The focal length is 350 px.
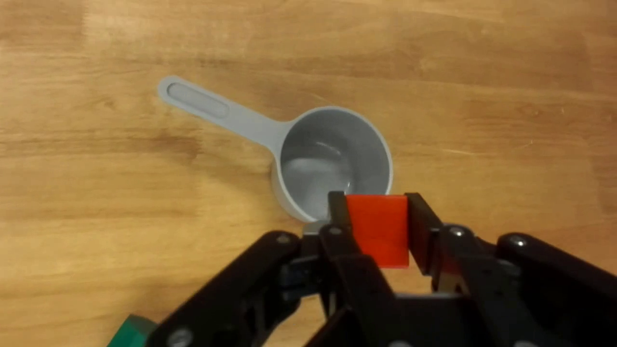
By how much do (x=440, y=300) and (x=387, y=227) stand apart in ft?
0.215

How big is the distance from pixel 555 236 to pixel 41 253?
45.4 centimetres

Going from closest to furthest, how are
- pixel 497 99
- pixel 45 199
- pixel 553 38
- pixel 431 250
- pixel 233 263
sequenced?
pixel 233 263 → pixel 431 250 → pixel 45 199 → pixel 497 99 → pixel 553 38

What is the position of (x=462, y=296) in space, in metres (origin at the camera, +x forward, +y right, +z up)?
(0.094, 0.041, -0.032)

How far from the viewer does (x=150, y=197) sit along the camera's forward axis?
0.862 ft

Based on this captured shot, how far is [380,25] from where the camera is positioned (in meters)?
0.350

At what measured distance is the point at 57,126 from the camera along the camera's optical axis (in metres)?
0.253

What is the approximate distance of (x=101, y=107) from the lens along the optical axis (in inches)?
10.39

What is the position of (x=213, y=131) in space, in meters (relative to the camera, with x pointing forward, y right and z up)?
(0.285, -0.077, 0.035)

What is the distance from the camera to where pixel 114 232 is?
25.2cm

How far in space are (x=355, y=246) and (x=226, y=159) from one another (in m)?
0.190

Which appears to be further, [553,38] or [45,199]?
[553,38]

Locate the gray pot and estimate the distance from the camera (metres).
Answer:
[333,154], 0.308 metres

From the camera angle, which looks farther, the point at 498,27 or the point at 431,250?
the point at 498,27

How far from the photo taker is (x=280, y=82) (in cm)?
30.9

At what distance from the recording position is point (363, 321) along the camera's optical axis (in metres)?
0.076

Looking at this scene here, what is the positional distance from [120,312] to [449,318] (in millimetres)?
235

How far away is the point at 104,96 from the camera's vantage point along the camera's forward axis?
266 millimetres
